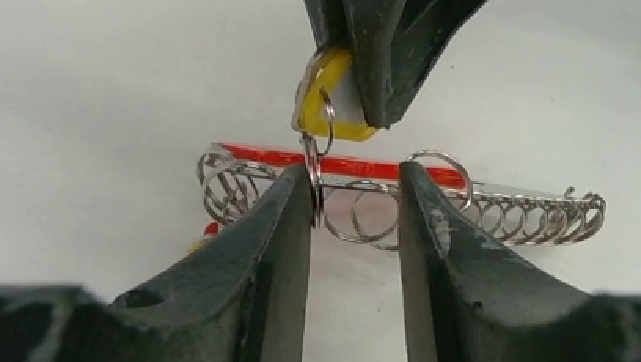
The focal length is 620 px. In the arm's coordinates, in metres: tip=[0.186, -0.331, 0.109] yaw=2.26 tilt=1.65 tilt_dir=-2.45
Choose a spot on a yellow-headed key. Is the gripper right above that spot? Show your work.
Yellow-headed key: pixel (322, 112)
Where the gripper would land: (353, 174)
Gap right in the picture ≈ -0.008 m
Gap up in the picture ≈ 0.000 m
Picture right, in the arm's axes = (cos(yaw), sin(yaw)) = (cos(2.26), sin(2.26)) = (-0.636, 0.772)
Picture up, in the arm's axes = (-sin(yaw), cos(yaw)) = (-0.772, -0.636)
Move = gap right · picture right + gap up · picture up = -0.008 · (-0.636, 0.772) + 0.000 · (-0.772, -0.636) = (0.005, -0.006) m
Goal = tip + move = (0.186, -0.331) + (0.005, -0.006) = (0.191, -0.337) m
Distance to move = √(0.005² + (-0.006)²) = 0.008 m
Lined up (within 0.02 m)? 0.008 < 0.02, so yes
